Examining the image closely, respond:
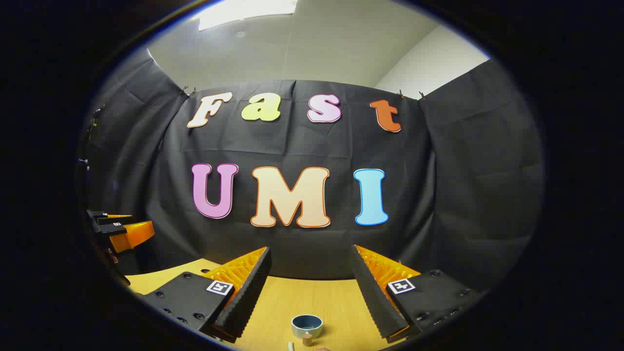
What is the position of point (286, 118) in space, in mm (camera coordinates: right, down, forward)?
(-149, -394, 816)

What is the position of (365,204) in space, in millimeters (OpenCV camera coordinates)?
(250, 135, 705)

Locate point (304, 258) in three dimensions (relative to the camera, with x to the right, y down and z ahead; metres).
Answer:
(-0.037, 0.423, 0.650)

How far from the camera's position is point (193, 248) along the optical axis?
58.0cm

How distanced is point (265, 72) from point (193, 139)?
1850mm

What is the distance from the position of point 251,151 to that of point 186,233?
621mm

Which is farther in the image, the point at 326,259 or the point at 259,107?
the point at 259,107

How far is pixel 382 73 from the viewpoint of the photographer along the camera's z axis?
5.333ft

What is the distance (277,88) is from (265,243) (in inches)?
41.43

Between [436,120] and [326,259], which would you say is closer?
[326,259]

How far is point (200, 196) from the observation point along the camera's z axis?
0.633 meters

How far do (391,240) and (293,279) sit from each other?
21.24 inches

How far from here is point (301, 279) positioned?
2.061 ft

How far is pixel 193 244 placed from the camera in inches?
22.92

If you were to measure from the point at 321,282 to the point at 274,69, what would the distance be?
2.689m

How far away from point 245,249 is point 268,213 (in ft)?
0.824

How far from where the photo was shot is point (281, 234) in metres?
0.670

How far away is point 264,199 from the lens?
69.3cm

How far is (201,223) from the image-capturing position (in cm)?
62.0

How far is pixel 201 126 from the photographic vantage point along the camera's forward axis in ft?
2.300
